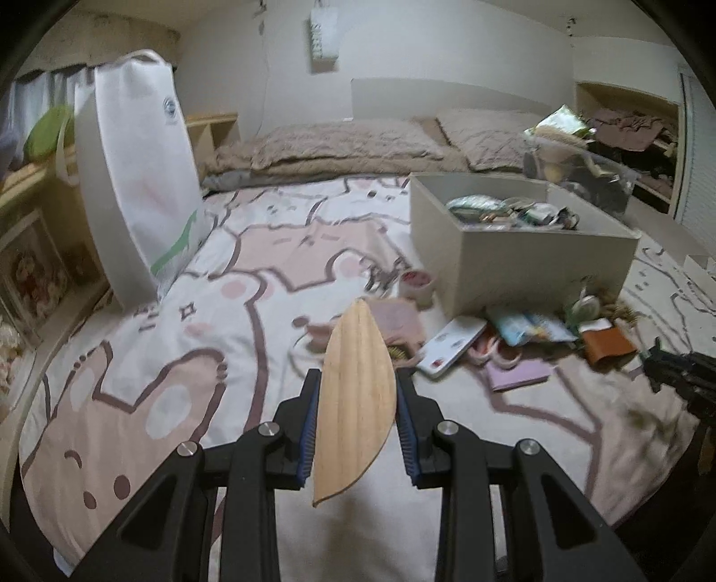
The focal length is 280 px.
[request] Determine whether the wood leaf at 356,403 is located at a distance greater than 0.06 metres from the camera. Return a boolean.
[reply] True
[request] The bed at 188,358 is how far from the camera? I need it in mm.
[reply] 254 millimetres.
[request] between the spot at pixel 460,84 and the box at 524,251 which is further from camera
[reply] The spot at pixel 460,84.
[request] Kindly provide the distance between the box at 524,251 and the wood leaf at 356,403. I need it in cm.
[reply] 23.9 centimetres.
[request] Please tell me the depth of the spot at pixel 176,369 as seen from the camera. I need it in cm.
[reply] 24.0 centimetres.
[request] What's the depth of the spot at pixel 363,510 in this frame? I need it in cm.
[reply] 14.5 centimetres.
